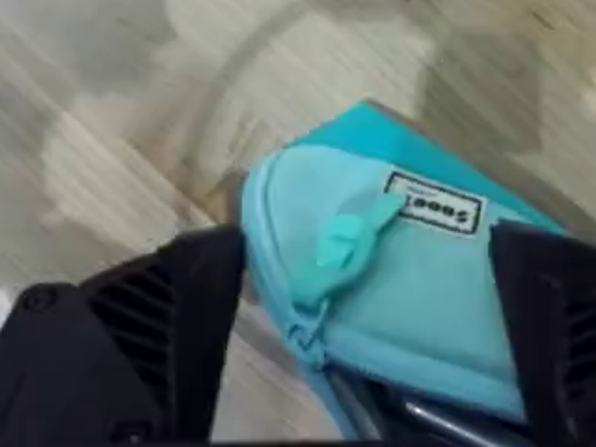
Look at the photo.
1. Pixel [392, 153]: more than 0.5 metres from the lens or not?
No.
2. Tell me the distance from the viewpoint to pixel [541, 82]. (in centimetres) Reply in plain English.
From the lens, pixel [541, 82] is about 24.4 centimetres away.
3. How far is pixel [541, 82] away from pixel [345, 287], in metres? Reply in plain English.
Taking depth into account, pixel [541, 82] and pixel [345, 287] are 0.118 metres apart.
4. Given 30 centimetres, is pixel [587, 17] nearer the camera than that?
Yes.
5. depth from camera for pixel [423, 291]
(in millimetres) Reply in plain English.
In this image, the depth of pixel [423, 291] is roughly 193 millimetres.
